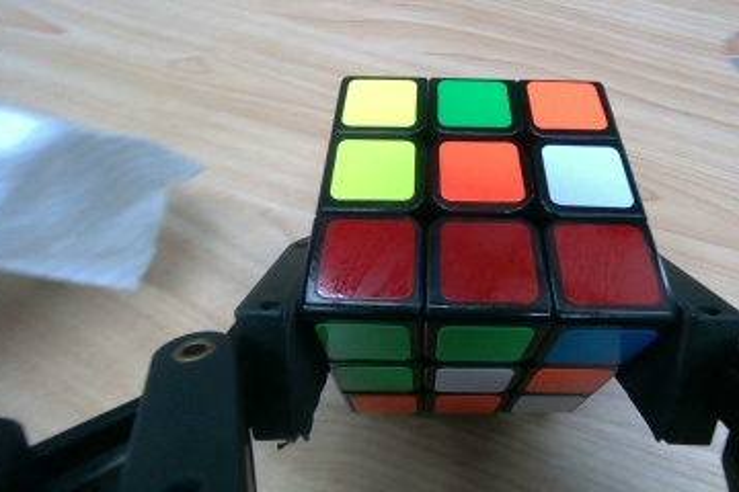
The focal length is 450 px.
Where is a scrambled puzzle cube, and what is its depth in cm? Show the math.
Location: (477, 195)
Edges: (313, 245), (651, 245)
Apparent span = 651 − 313 = 338 px
Physical span ≈ 5.5 cm
Distance = focal length × physical span ÷ apparent span = 450 × 5.5 ÷ 338 = 7.3 cm
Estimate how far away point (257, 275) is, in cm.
13.9
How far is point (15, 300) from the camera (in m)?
0.135
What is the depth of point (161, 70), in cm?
19.4
